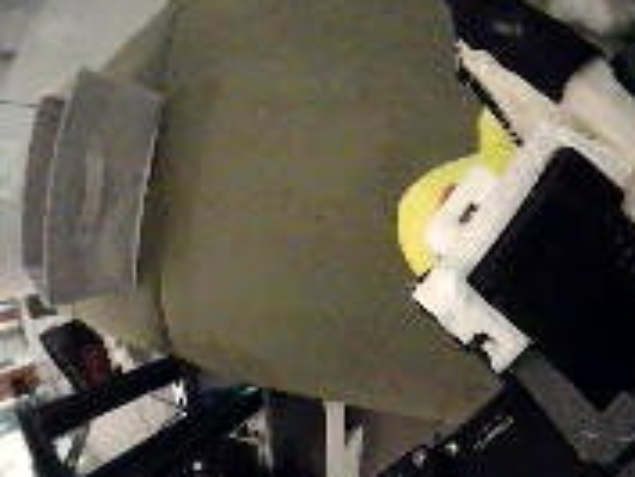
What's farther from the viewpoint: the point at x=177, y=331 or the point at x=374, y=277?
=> point at x=177, y=331
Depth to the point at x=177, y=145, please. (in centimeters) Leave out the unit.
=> 36
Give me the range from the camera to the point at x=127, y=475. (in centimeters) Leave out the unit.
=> 20
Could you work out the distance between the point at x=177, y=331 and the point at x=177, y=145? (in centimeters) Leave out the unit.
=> 28
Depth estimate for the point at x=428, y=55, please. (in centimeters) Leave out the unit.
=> 22
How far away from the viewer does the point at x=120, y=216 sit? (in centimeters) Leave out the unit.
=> 38
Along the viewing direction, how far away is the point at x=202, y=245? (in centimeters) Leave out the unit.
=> 34
